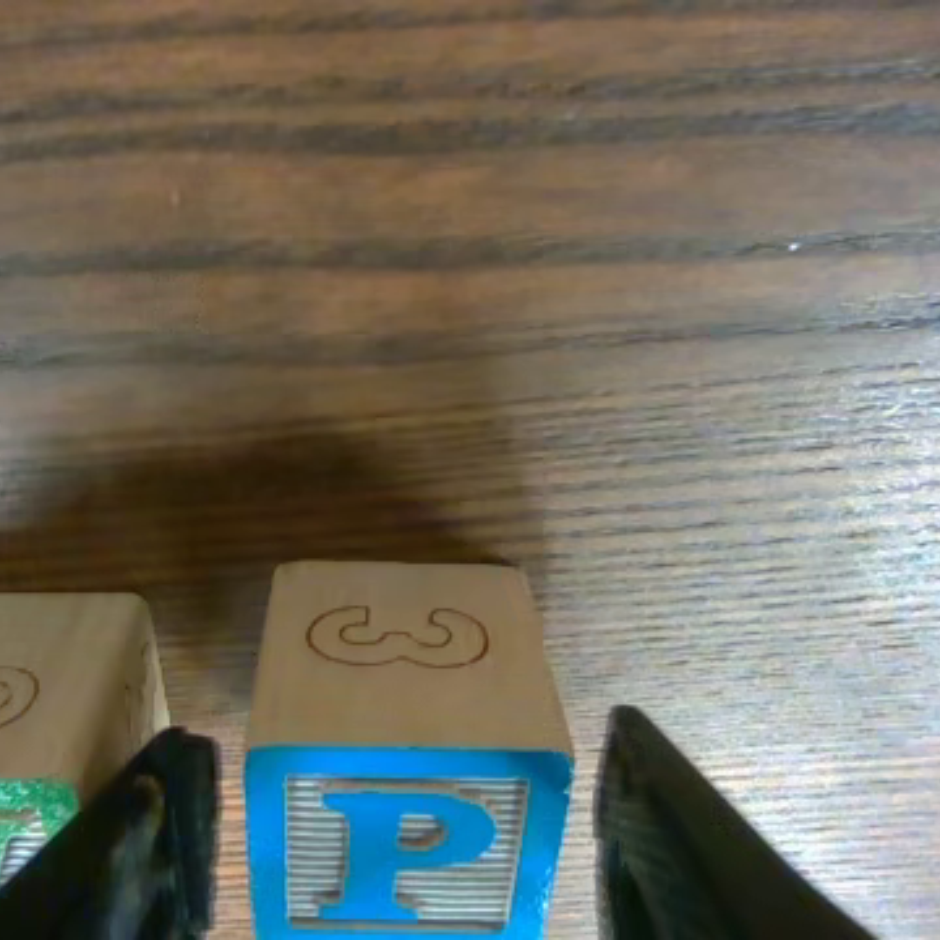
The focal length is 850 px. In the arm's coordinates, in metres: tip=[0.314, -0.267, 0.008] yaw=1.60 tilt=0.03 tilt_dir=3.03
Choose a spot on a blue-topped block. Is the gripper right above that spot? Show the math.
Blue-topped block: pixel (408, 779)
Spot straight below the gripper: (368, 771)
Gap right in the picture: about 0.004 m
Gap up in the picture: about 0.013 m
Picture right, in the arm's axes = (cos(yaw), sin(yaw)) = (cos(1.60), sin(1.60)) = (-0.029, 1.000)
Picture up, in the arm's axes = (-sin(yaw), cos(yaw)) = (-1.000, -0.029)
Move = gap right * picture right + gap up * picture up = 0.004 * (-0.029, 1.000) + 0.013 * (-1.000, -0.029) = (-0.013, 0.004) m
Goal = tip + move = (0.314, -0.267) + (-0.013, 0.004) = (0.301, -0.263) m
Distance to move = sqrt((-0.013)^2 + 0.004^2) = 0.014 m
Lined up (within 0.02 m)? 0.014 < 0.02, so yes
